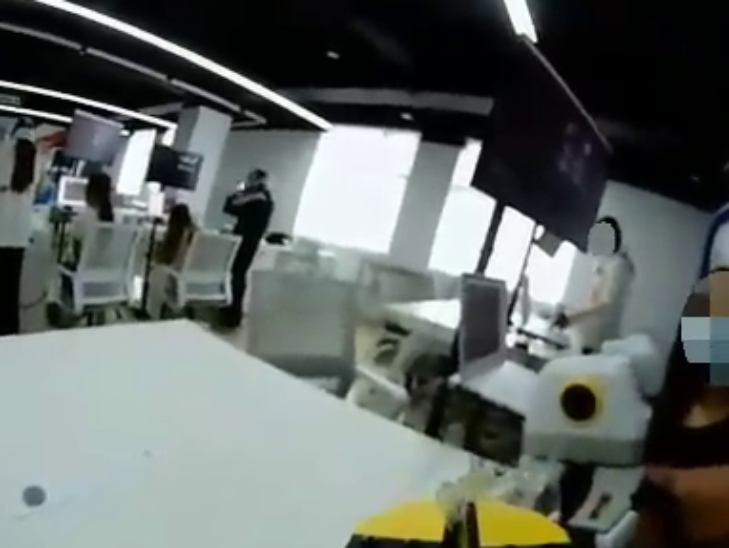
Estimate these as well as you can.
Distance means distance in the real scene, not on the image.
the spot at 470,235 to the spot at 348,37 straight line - 269 centimeters
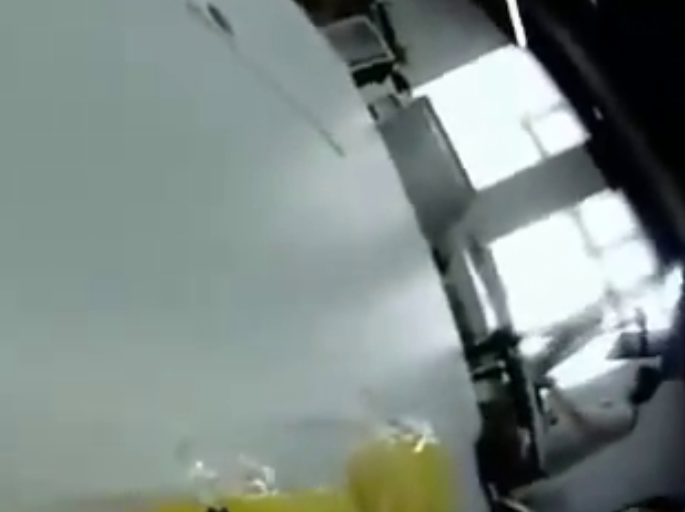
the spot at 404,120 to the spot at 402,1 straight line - 529 centimeters
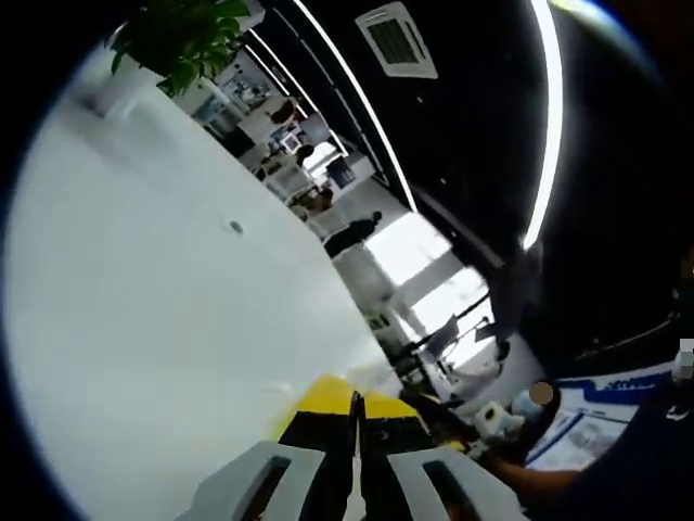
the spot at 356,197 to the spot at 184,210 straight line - 656 centimeters
